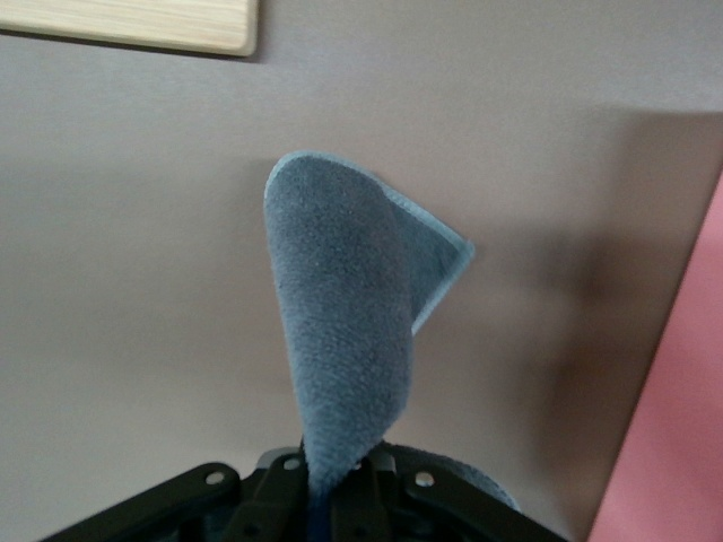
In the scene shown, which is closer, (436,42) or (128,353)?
(436,42)

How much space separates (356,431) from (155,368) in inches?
7.91

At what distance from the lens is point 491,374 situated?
26.0cm

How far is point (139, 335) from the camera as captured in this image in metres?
0.260

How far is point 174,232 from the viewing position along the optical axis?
24.1 centimetres

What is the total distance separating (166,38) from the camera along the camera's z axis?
20.2 centimetres

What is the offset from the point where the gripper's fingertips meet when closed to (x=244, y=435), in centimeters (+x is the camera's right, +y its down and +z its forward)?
(-6.5, 4.4, 11.3)

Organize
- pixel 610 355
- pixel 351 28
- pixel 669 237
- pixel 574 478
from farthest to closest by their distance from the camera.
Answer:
pixel 574 478
pixel 610 355
pixel 669 237
pixel 351 28

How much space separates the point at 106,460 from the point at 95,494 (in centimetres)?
3.0

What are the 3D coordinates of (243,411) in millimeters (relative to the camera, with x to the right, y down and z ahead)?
(-75, 87, 272)

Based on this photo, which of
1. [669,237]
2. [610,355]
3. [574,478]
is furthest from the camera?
[574,478]

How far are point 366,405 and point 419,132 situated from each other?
6.11 inches

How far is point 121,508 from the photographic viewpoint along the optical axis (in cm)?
9.9

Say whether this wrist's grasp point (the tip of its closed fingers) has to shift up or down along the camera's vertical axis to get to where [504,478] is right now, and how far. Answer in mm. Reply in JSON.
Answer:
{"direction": "down", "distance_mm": 73}

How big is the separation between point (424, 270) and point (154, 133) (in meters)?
0.160

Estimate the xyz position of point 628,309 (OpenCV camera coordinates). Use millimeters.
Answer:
(151, 21, 247)

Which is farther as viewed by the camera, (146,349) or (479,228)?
(146,349)

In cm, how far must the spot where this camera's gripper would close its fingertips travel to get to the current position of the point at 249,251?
12.0

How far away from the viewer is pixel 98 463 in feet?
0.939

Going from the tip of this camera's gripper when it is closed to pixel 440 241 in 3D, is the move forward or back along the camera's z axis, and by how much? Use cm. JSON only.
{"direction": "forward", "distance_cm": 7.4}

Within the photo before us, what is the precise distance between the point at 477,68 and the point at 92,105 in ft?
0.647

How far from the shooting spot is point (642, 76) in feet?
0.700

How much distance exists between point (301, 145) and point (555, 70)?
5.20 inches

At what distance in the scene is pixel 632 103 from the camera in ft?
0.712

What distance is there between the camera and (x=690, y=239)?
23.5 cm

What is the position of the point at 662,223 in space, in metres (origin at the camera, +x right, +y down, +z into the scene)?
(0.160, -0.027, 0.233)
